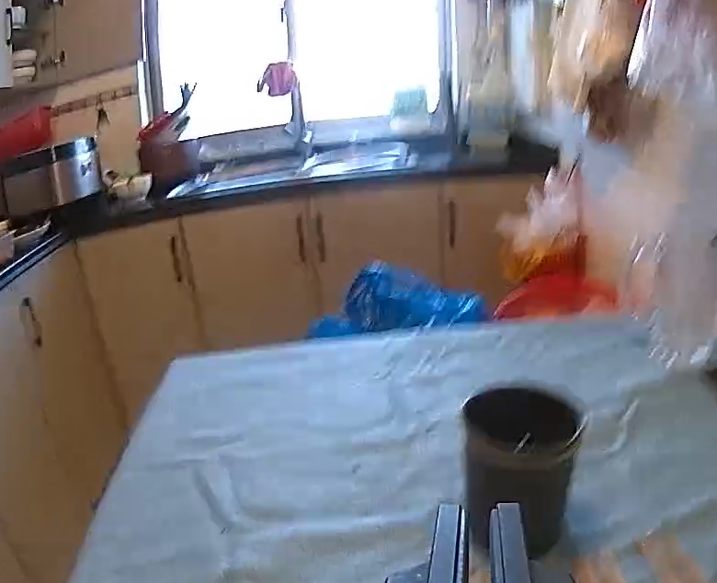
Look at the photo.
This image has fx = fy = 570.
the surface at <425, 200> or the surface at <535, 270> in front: The surface at <535, 270>
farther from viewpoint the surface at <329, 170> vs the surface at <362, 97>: The surface at <362, 97>
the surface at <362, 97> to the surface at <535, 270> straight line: 110 cm
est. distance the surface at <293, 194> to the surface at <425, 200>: 37 cm
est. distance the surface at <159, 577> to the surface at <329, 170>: 138 cm
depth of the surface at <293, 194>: 156 cm
